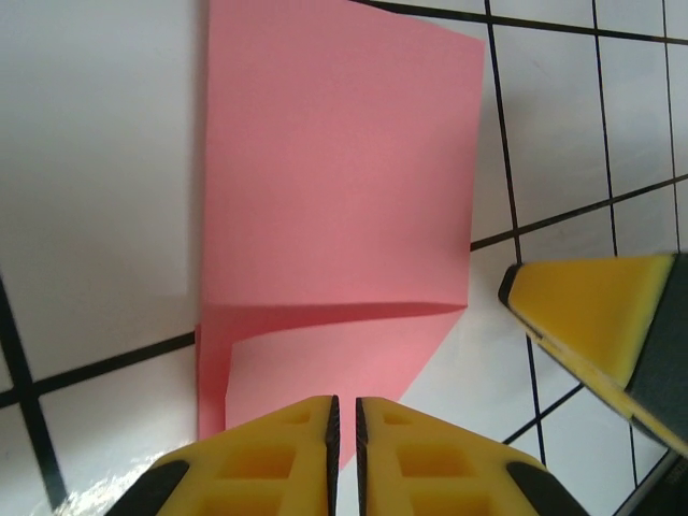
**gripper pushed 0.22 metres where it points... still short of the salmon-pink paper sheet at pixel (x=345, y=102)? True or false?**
false

